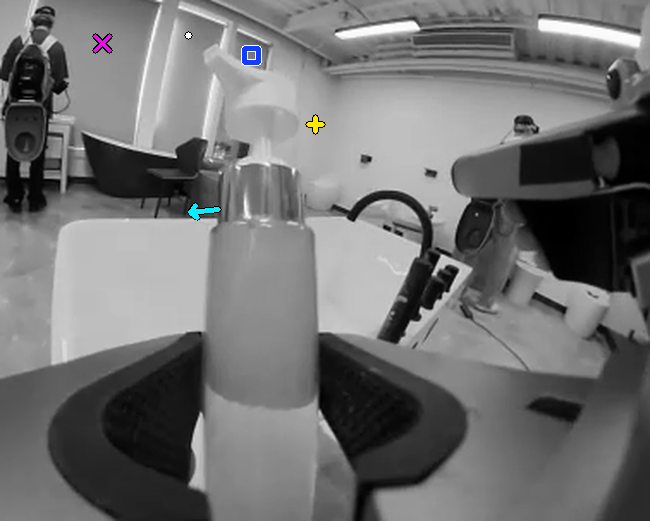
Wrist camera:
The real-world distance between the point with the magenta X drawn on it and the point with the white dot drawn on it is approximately 1.23 m.
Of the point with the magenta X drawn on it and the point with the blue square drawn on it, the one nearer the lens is the point with the magenta X drawn on it.
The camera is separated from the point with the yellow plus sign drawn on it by 4.73 m.
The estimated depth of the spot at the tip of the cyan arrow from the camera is 2.54 m.
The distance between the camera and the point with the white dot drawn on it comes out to 2.41 m.
